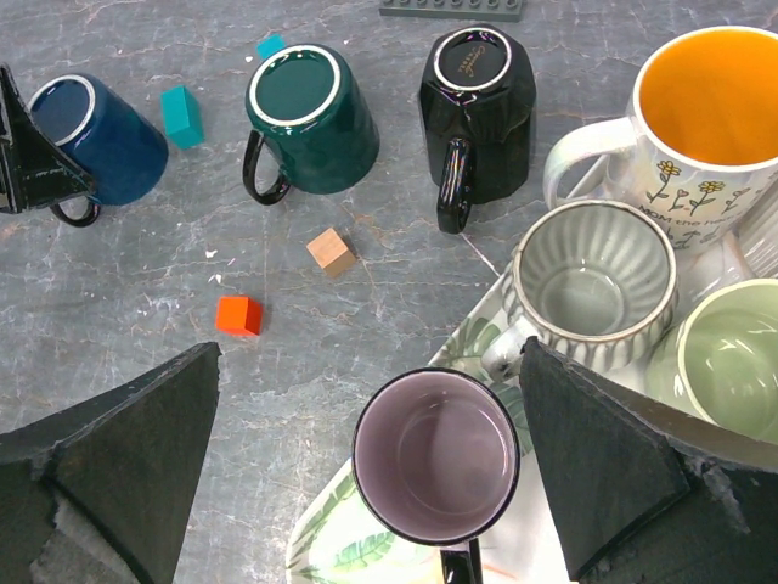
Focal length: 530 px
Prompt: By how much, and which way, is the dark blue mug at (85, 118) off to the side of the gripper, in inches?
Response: That's 9 inches to the left.

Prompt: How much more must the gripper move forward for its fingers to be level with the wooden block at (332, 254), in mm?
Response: Roughly 192 millimetres ahead of the tips.

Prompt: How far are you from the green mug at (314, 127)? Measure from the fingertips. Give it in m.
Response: The fingertips are 0.26 metres from the green mug at (314, 127).

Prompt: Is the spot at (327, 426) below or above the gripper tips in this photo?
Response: In the photo, the spot at (327, 426) is below the gripper tips.

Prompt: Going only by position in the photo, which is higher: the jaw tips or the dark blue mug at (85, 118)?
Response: The dark blue mug at (85, 118) is higher in the photo.

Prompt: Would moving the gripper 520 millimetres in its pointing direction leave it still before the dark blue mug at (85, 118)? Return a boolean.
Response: false

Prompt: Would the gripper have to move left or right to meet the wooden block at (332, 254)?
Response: Left for the wooden block at (332, 254).

